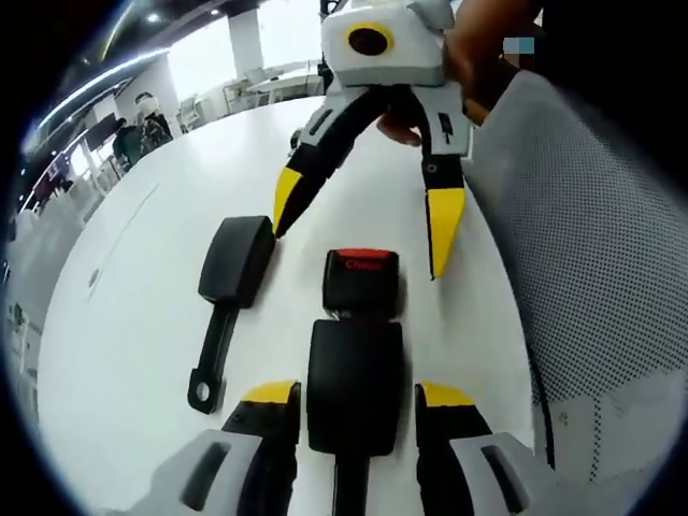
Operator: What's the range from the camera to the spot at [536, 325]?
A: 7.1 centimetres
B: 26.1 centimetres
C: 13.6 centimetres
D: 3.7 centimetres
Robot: C
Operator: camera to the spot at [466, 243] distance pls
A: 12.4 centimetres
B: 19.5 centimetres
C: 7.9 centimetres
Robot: B
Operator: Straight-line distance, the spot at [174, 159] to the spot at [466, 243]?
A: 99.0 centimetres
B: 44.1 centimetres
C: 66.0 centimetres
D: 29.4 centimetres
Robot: C
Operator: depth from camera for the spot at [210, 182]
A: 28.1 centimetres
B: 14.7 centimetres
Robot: A
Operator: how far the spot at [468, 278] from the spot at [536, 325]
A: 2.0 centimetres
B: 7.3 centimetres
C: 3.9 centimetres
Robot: B
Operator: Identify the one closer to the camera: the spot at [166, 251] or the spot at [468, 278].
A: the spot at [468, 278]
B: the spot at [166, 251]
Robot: A
